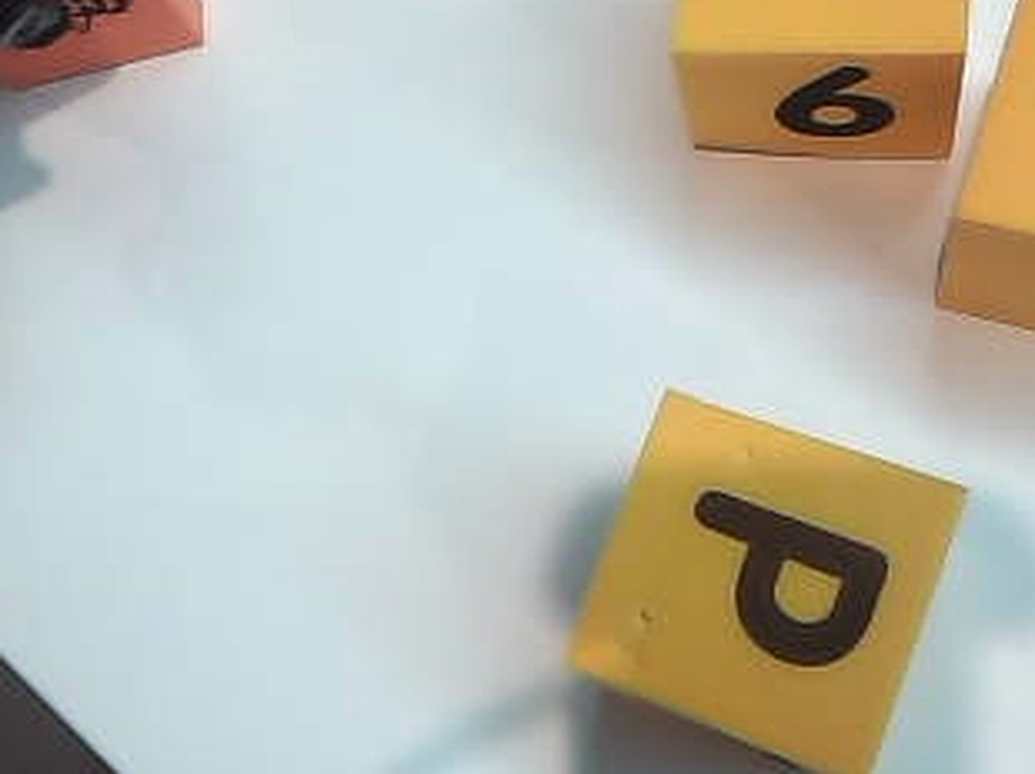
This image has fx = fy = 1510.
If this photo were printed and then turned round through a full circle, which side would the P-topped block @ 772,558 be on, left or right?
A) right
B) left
A
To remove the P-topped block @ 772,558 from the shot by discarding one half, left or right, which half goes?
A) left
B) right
B
